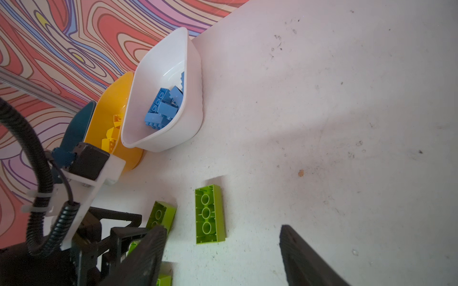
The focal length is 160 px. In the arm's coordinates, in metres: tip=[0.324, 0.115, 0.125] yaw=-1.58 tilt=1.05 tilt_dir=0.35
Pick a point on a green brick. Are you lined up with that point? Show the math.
Green brick: pixel (210, 232)
Where the gripper would land if lowered vertically: (269, 232)
Offset right in the image: about -0.066 m
Offset up in the image: about 0.000 m
Image right, in the arm's axes = (cos(yaw), sin(yaw)) = (cos(-1.58), sin(-1.58)) = (-0.009, -1.000)
Image up, in the arm's axes = (-sin(yaw), cos(yaw)) = (1.000, -0.009)
Move = offset right * image right + offset up * image up = -0.066 * (-0.009, -1.000) + 0.000 * (1.000, -0.009) = (0.001, 0.066) m
Goal = tip + move = (0.324, 0.115) + (0.001, 0.066) = (0.325, 0.181) m
Distance to move = sqrt(0.001^2 + 0.066^2) = 0.066 m
Lined up (within 0.02 m)? 0.066 >= 0.02, so no
